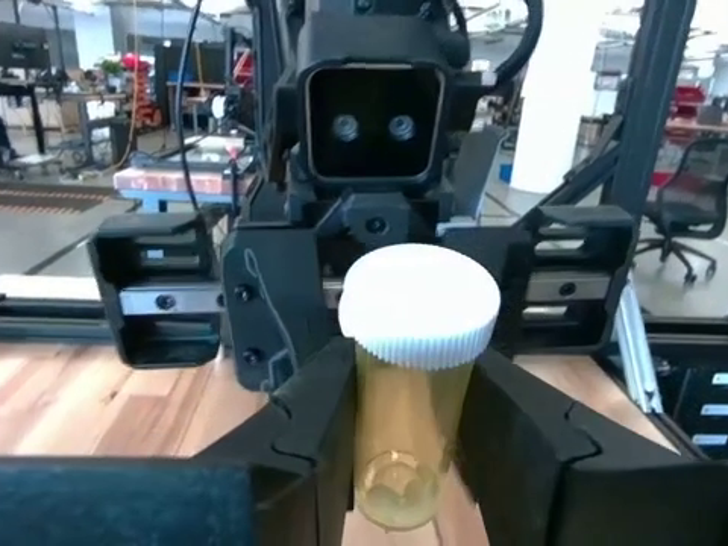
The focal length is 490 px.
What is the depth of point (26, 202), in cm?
391.9
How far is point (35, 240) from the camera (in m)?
3.140
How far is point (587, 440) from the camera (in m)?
0.063
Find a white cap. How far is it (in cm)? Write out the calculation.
Position in the image: (420, 294)
Opposite edges: (343, 290), (495, 321)
Size in pixels = √((495 - 343)² + (321 - 290)²) = 155 px
Physical size ≈ 2.7 cm
Depth = focal length × physical size / size in pixels = 490 × 2.7 / 155 = 8.5 cm
